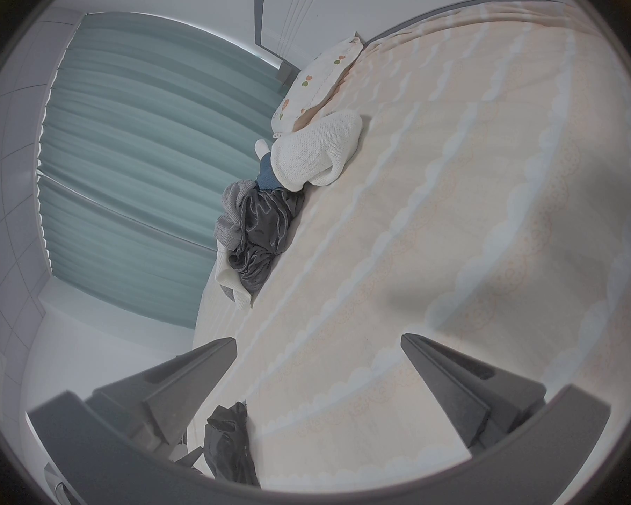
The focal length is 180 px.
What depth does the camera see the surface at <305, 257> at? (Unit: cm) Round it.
Around 26 cm.
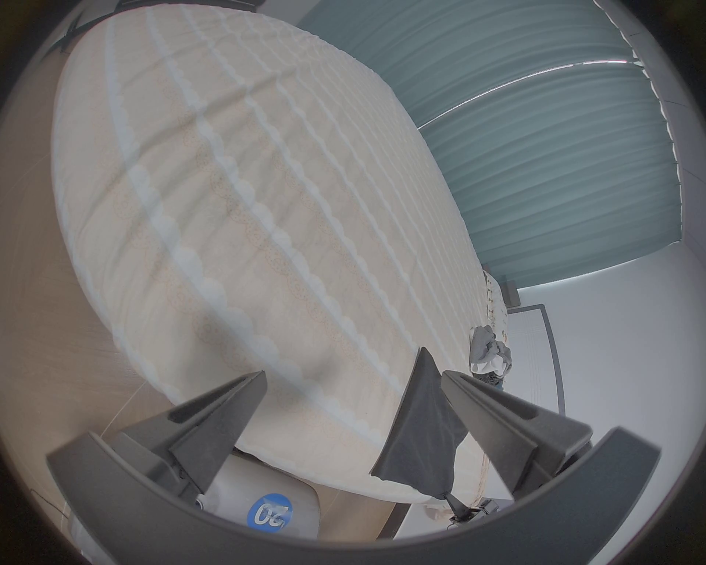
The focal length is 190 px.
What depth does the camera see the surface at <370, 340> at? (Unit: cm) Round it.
Around 23 cm.
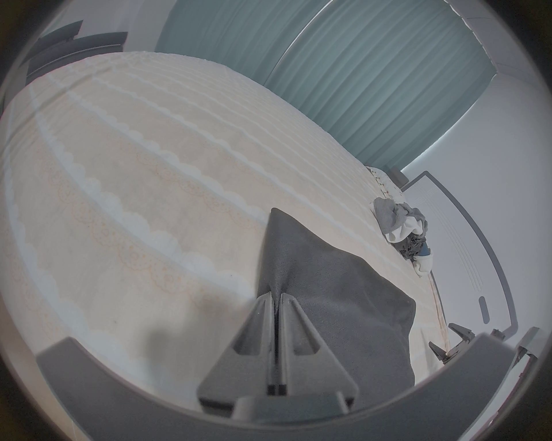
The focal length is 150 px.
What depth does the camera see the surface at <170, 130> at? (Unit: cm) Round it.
Around 15 cm.
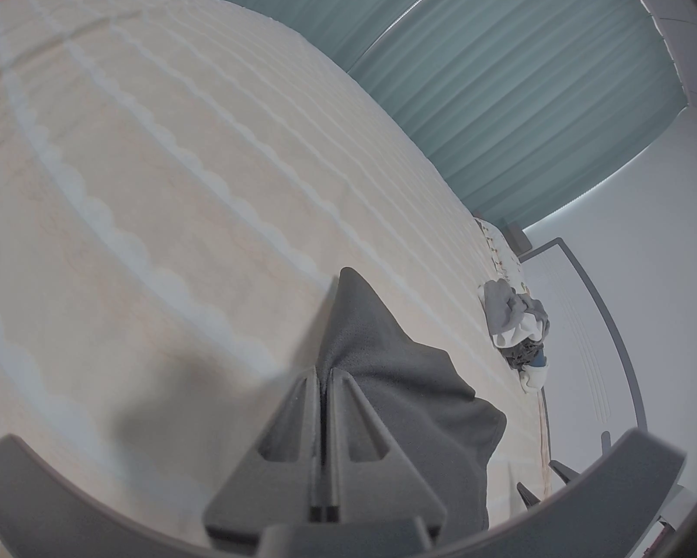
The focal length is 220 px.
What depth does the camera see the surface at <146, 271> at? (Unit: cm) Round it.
Around 8 cm.
